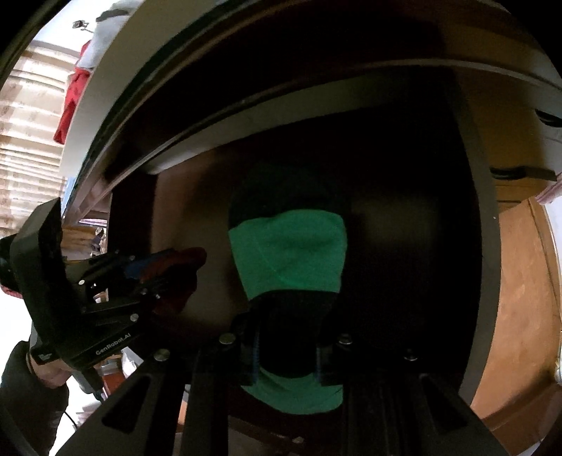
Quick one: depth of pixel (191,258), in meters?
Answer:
about 0.147 m
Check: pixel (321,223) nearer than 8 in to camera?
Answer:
yes
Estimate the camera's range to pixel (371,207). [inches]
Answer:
about 5.0 in
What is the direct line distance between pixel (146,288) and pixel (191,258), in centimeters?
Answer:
about 4.1 cm
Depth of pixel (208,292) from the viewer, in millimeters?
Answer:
about 191 mm
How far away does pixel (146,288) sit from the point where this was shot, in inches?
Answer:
about 4.7 in
